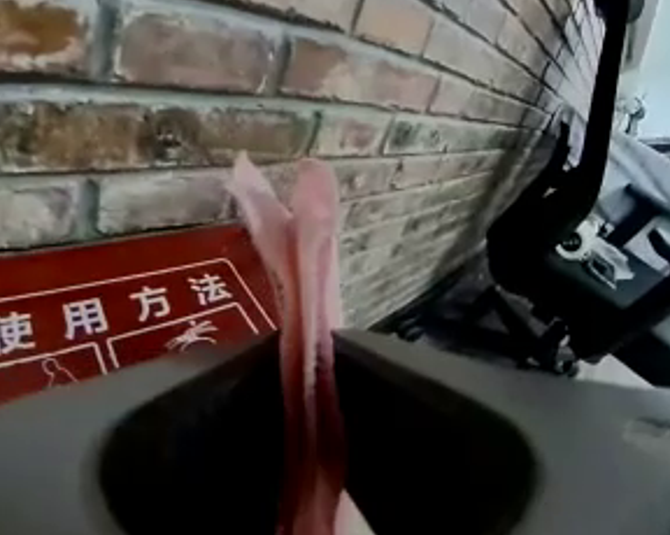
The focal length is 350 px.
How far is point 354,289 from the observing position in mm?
647

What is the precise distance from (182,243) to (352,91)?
20.0 centimetres

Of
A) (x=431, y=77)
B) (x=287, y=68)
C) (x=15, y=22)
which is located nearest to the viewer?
(x=15, y=22)

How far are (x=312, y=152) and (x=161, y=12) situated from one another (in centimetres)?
19.0

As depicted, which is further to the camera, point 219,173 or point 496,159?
point 496,159

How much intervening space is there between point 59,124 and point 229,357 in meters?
0.170

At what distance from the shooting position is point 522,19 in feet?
1.432

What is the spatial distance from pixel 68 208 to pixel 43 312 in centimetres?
7.5

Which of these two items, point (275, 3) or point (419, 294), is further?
point (419, 294)

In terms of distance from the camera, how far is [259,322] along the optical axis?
22.2cm

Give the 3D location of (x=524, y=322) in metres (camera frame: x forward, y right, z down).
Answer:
(1.038, 0.562, 0.183)

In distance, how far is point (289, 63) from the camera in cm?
22.5

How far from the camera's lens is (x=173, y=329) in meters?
0.190

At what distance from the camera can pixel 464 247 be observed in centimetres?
111.1

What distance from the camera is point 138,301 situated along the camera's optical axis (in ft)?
0.622

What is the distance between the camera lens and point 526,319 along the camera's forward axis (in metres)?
1.043

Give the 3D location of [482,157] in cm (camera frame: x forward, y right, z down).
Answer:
(68.6, 31.2, -21.5)
